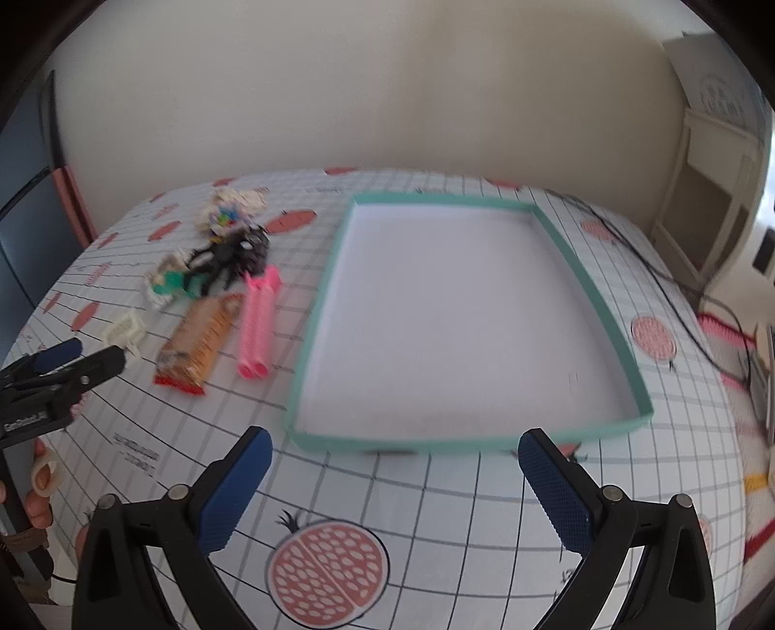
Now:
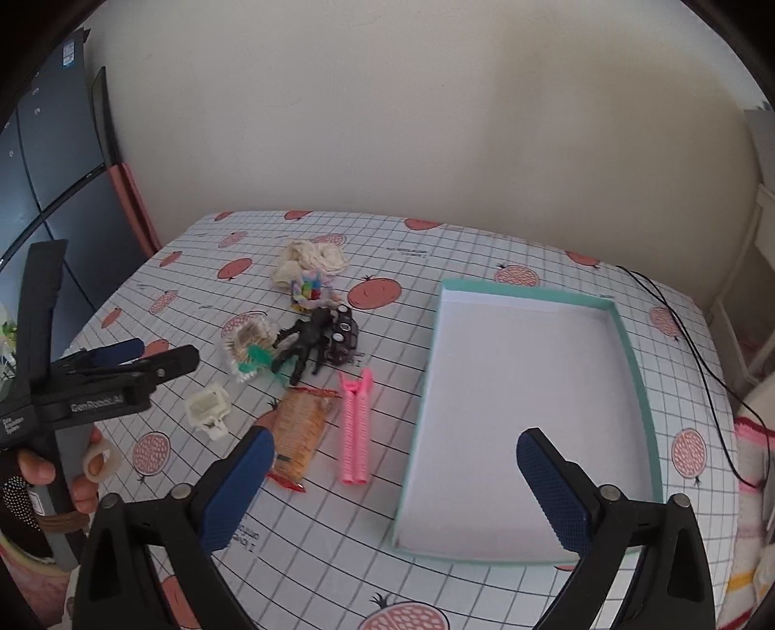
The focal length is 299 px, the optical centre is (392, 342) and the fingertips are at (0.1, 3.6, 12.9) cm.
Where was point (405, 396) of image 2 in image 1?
[312, 293]
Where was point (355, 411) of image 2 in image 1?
[257, 303]
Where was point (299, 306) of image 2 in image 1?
[216, 236]
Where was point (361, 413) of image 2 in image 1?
[263, 303]
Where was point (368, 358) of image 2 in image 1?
[278, 268]
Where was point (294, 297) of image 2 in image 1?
[212, 228]
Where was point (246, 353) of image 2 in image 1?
[163, 279]
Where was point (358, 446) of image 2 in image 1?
[256, 330]
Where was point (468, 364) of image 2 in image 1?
[379, 259]
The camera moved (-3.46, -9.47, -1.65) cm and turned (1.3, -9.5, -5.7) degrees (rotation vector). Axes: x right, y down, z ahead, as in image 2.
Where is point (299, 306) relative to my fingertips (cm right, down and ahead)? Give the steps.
Match in image 1: (216, 236)
Lens distortion: too large to triangulate
Estimated depth ≈ 35.6 cm
Right of the camera ≈ -11.6 cm
Down from the camera ≈ -4.4 cm
From the fingertips = (right, down, depth) - fingertips = (-11.6, -4.4, 35.6) - (0.1, 3.6, 12.9) = (-11.7, -8.0, 22.7) cm
Would the fingertips close on that exact spot? no
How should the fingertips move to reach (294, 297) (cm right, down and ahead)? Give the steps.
Match in image 1: (212, 228)
Lens distortion: too large to triangulate
Estimated depth ≈ 34.1 cm
Right of the camera ≈ -11.7 cm
Down from the camera ≈ -5.4 cm
From the fingertips = (right, down, depth) - fingertips = (-11.7, -5.4, 34.1) - (0.1, 3.6, 12.9) = (-11.8, -9.0, 21.2) cm
Would the fingertips close on that exact spot? no
